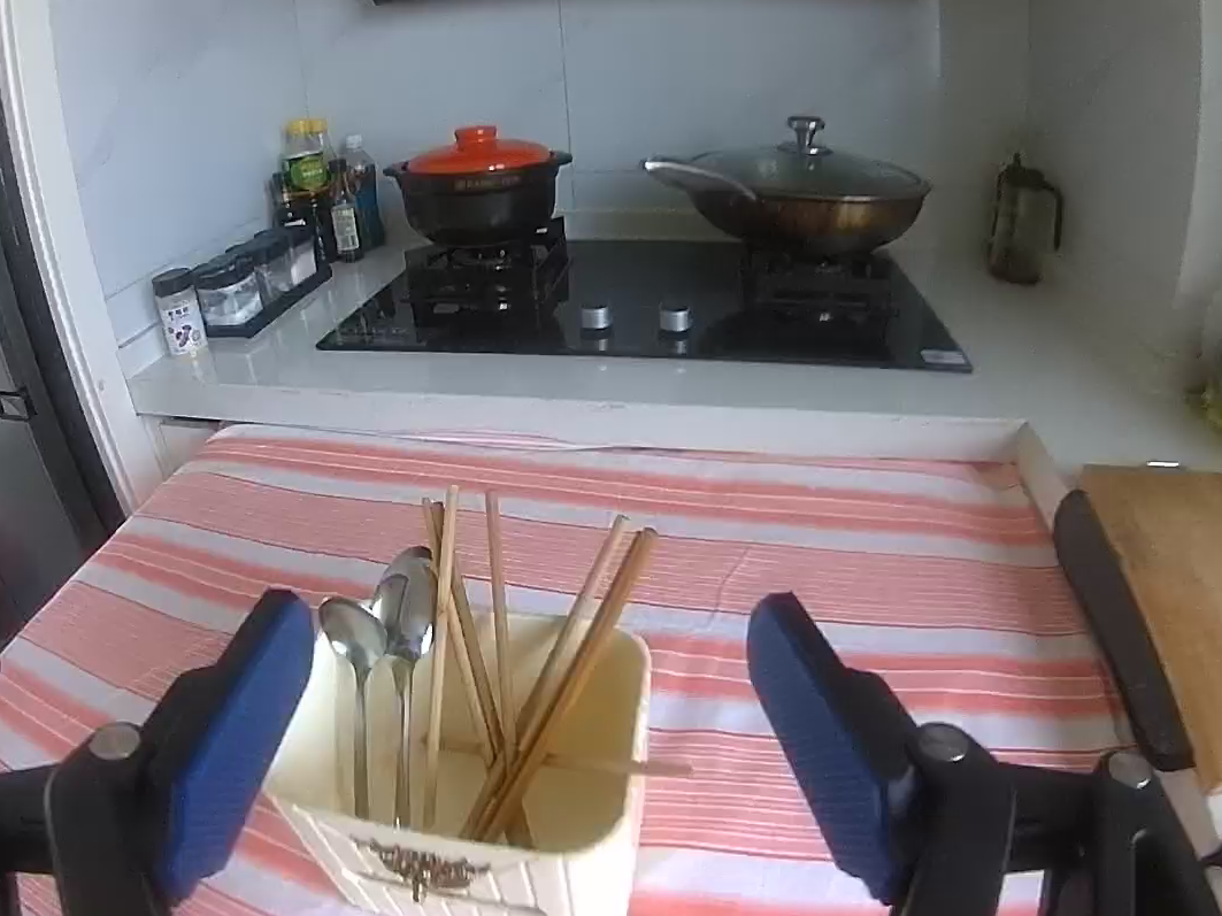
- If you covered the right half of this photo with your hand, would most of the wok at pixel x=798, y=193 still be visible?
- no
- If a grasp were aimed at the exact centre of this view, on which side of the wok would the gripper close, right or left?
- left
